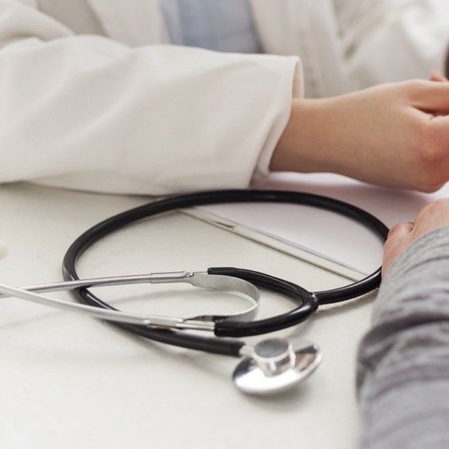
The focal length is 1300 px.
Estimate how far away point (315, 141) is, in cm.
82.4
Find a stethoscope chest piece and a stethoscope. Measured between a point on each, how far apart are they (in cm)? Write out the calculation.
Stethoscope chest piece: pixel (276, 366), depth ≈ 61.3 cm
Stethoscope: pixel (185, 333), depth ≈ 63.9 cm
Difference across the image ≈ 4.8 cm
Depth difference = 63.9 - 61.3 = 2.6 cm
Total distance = sqrt(difference across the image^2 + depth difference^2) = sqrt(4.8^2 + 2.6^2) = 5.5 cm
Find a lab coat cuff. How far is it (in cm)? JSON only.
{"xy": [284, 113], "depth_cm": 82.7}
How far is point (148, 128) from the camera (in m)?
0.82
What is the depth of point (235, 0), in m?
1.10
